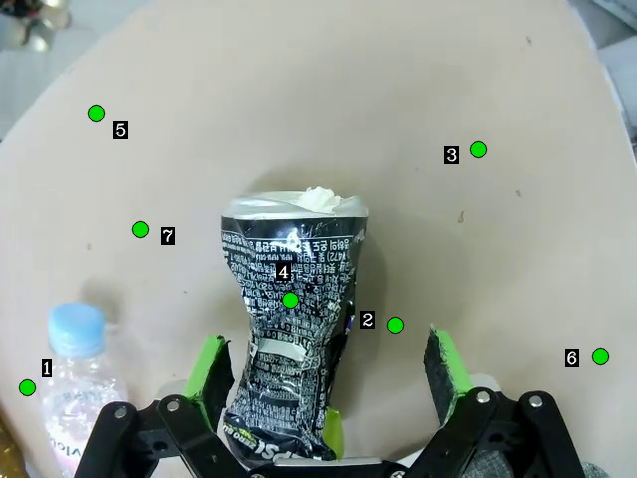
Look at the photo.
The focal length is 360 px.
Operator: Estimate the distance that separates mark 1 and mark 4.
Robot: ~0.244 m
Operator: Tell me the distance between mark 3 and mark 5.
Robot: ~0.200 m
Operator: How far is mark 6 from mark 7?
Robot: ~0.292 m
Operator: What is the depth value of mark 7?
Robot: ~0.172 m
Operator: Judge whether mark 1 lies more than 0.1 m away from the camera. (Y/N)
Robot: Y
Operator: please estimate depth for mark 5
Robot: ~0.160 m
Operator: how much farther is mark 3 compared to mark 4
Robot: ~0.032 m
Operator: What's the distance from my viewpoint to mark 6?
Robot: ~0.181 m
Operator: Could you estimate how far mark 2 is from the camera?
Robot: ~0.178 m
